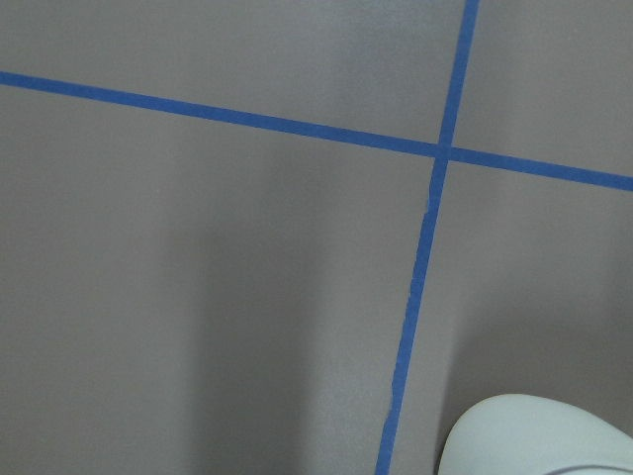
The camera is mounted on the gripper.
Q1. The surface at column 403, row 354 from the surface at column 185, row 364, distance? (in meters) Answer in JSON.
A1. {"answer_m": 0.166}

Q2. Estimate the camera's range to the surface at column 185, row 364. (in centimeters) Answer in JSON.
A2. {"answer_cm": 35.2}

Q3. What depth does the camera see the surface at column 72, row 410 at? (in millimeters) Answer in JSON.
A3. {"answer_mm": 358}

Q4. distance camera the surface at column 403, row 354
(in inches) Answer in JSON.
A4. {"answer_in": 13.5}

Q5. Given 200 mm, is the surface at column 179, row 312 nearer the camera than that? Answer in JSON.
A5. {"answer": false}

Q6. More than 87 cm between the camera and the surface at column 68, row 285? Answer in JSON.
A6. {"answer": false}

